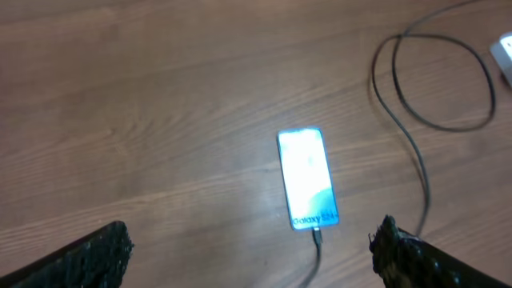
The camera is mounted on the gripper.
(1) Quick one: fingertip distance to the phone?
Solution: 33.5cm
